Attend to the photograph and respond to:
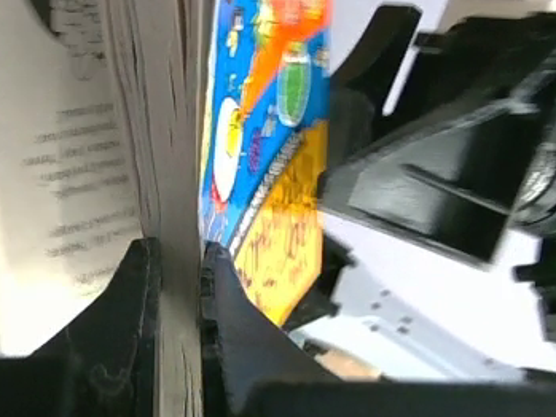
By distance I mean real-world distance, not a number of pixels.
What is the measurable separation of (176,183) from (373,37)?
0.605ft

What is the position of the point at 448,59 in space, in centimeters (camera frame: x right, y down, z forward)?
(7.4, -6.6, 28.2)

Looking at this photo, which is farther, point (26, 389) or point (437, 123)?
point (437, 123)

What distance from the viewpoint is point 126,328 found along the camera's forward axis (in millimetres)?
90

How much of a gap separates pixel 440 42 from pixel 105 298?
0.762 feet

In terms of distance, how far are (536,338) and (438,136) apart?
0.71 metres

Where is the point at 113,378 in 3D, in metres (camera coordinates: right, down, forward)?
(-0.019, 0.019, 0.070)

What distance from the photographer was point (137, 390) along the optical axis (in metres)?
0.08

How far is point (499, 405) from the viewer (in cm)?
3.5

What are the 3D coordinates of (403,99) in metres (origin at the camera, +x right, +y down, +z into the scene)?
(0.056, -0.049, 0.287)

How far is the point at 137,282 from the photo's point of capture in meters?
0.11

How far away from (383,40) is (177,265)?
0.606 ft

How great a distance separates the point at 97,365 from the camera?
0.07m

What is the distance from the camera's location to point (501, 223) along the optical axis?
0.24 meters

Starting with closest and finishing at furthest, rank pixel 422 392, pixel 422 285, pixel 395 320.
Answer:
pixel 422 392 → pixel 395 320 → pixel 422 285

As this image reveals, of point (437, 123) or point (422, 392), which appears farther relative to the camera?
point (437, 123)

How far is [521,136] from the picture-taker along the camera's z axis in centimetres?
24.1

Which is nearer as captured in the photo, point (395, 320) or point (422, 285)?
point (395, 320)

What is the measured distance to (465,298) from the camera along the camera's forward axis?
85.0 centimetres

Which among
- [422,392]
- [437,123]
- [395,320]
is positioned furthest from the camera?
[395,320]

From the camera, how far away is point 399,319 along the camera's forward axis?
52.7 centimetres

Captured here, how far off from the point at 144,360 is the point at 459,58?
23.1cm
